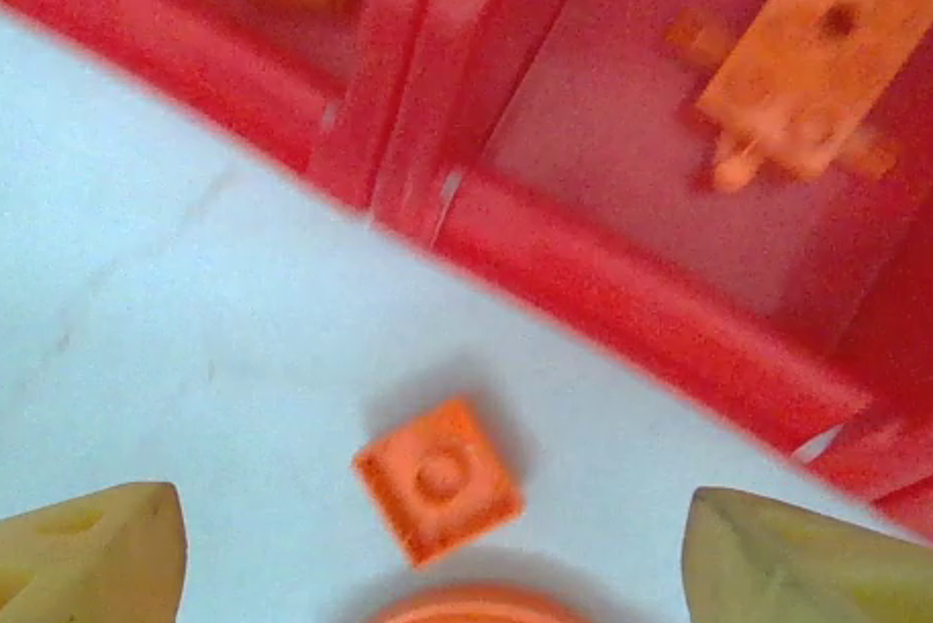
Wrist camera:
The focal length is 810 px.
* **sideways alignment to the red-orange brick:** 9 cm to the right.
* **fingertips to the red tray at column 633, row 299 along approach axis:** 7 cm.
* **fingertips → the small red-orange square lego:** 11 cm.
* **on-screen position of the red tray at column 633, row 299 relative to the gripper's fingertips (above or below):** Above.
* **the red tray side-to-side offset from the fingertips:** 4 cm to the right.
